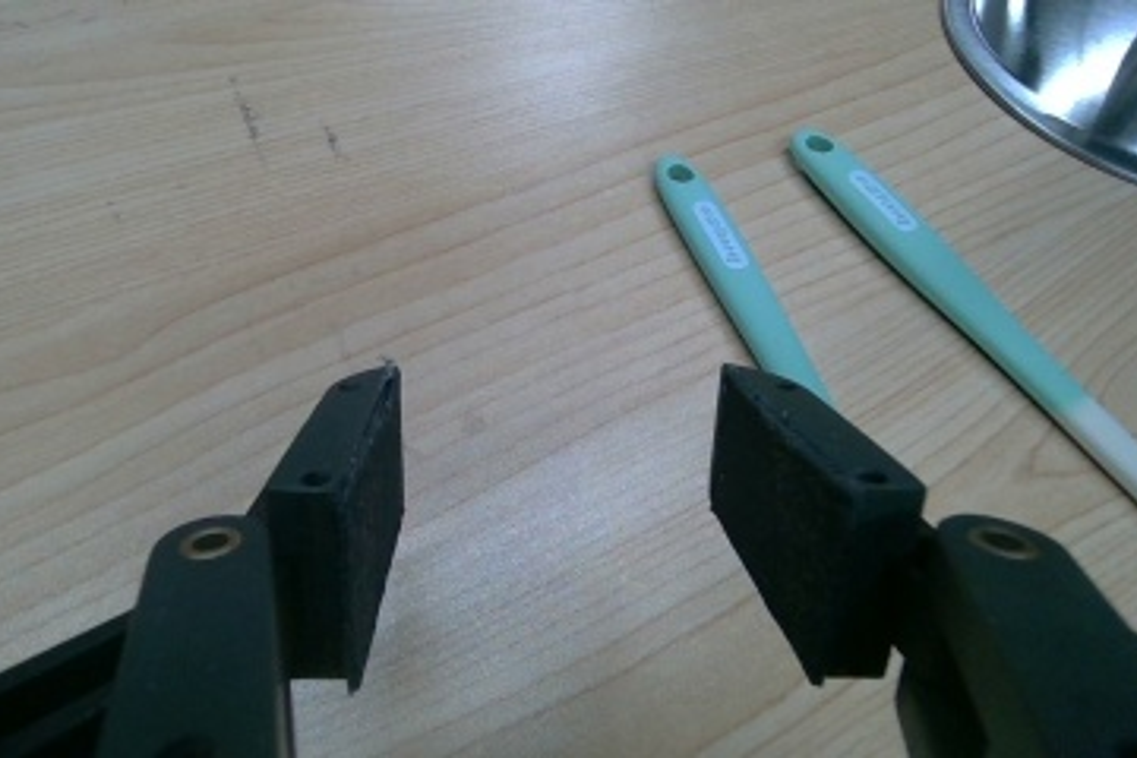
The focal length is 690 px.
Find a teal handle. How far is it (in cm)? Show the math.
Location: (702, 219)
Opposite edges: (717, 297), (760, 271)
Apparent size = sqrt((760 - 717)**2 + (297 - 271)**2) = 50 px
Actual size ~ 1.3 cm
Depth = focal length * actual size / apparent size = 690 * 1.3 / 50 = 17.9 cm
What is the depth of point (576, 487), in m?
0.156
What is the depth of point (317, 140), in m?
0.205
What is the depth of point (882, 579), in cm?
7.1
